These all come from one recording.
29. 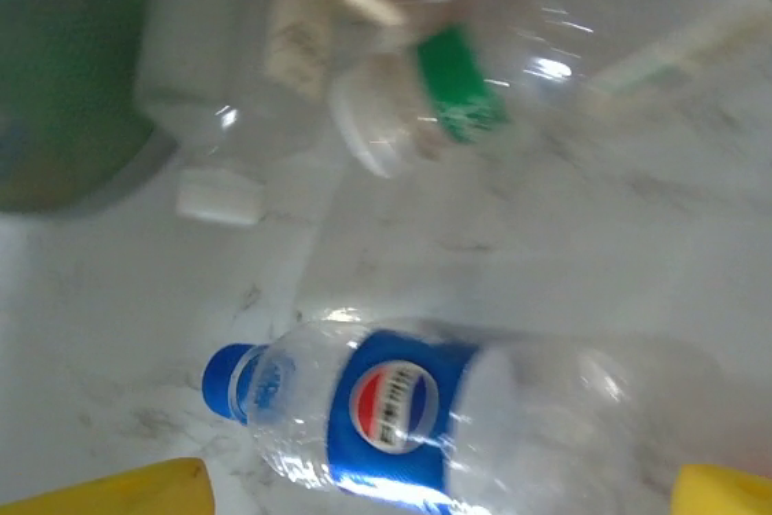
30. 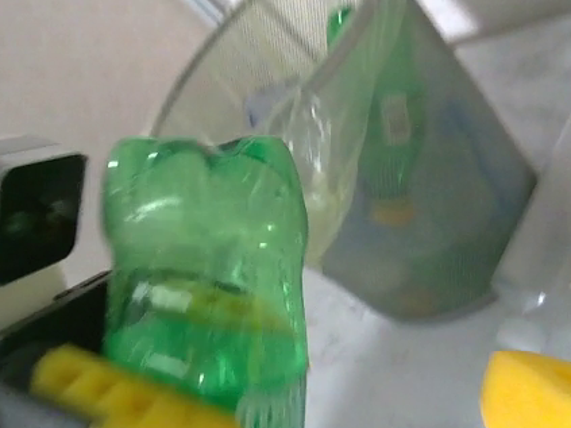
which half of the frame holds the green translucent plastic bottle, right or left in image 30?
right
